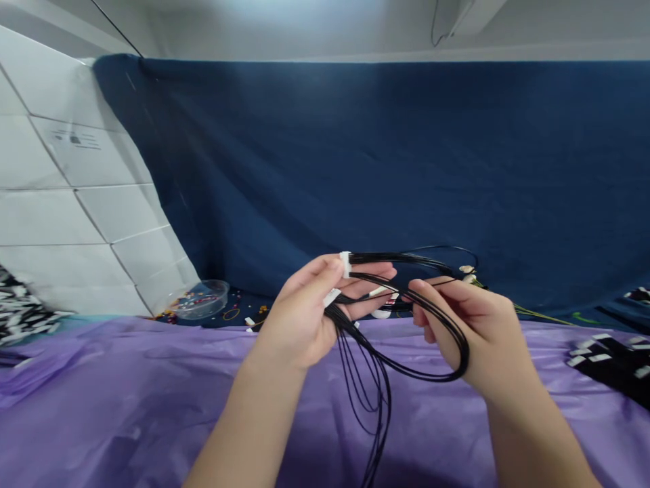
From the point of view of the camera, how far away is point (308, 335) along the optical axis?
0.166 meters

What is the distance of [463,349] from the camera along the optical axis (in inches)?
5.19

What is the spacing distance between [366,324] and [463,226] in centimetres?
37.1

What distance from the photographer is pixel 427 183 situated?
0.436 meters

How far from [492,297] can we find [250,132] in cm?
51.7

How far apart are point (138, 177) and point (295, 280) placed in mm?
532

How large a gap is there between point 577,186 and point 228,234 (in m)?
0.789

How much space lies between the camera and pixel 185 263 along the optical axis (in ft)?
2.126

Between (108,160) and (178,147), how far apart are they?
122 mm

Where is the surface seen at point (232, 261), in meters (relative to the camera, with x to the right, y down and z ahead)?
(-0.243, 0.061, 0.585)

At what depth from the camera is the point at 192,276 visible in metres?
0.677

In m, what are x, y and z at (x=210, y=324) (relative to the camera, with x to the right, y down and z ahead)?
(-0.258, 0.243, 0.508)

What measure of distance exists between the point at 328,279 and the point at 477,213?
0.460m

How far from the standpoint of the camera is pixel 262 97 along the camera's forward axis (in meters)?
0.396

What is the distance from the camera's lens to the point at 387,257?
0.183 metres

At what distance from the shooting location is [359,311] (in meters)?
0.191

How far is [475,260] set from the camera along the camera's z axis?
1.688 feet

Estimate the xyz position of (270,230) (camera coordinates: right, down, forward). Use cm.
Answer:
(-13.1, -4.6, 53.5)
